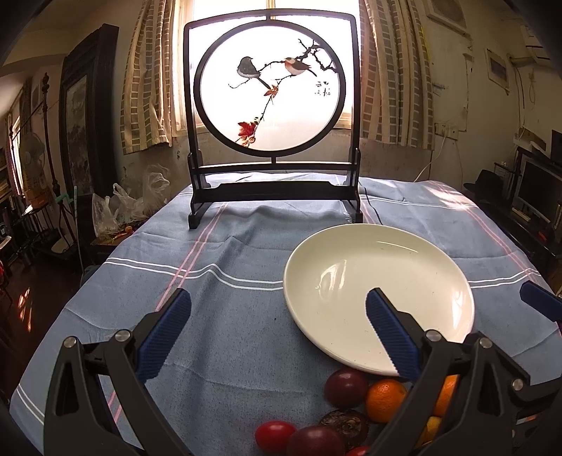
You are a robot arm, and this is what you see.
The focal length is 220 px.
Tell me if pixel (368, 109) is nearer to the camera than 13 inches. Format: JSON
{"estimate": false}
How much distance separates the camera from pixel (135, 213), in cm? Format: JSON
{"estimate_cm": 101}
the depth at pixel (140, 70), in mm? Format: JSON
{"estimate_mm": 719}
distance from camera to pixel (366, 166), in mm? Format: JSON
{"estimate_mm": 1077}
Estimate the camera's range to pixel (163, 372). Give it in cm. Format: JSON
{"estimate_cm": 16}
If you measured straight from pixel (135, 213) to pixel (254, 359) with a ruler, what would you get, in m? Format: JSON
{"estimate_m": 1.15}
